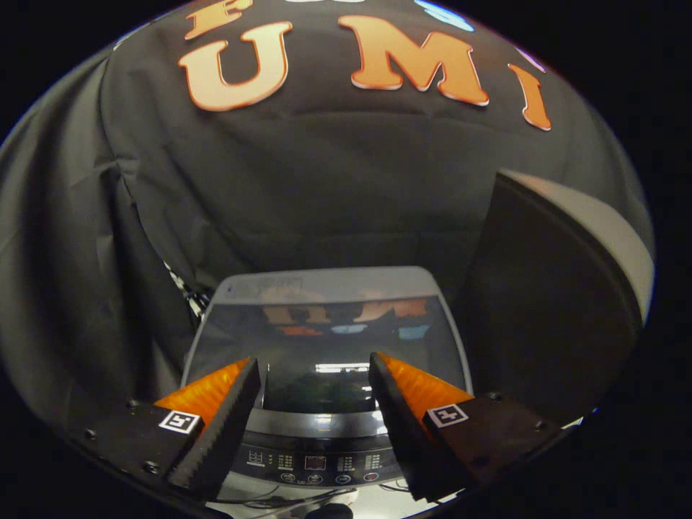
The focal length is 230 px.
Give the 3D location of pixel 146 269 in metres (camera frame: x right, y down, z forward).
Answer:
(-0.611, 0.035, 0.521)

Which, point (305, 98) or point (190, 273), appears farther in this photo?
point (190, 273)

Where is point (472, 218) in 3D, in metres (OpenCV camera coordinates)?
(0.362, -0.133, 0.576)

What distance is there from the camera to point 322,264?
67.2 cm

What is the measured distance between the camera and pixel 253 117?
0.383m

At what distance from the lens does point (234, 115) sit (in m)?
0.373

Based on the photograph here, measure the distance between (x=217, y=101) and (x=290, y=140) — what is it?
21.5cm

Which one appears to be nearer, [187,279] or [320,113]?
[320,113]

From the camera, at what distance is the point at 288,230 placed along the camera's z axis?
0.595 m

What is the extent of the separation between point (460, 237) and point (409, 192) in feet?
0.753

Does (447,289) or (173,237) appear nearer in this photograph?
(173,237)

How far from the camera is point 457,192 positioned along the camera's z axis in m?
0.528

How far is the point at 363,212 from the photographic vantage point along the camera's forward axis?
1.866 ft

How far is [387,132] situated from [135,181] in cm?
66.6

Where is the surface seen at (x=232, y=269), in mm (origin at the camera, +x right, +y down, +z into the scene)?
(-361, 38, 681)

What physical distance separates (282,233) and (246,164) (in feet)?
0.762

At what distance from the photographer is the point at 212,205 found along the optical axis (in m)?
0.533

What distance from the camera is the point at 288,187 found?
518 mm

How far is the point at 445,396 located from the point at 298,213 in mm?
549

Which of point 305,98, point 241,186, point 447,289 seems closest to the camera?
point 305,98

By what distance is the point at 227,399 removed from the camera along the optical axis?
0.080 metres

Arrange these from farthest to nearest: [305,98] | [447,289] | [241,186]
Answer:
1. [447,289]
2. [241,186]
3. [305,98]

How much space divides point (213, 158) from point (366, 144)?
0.367m
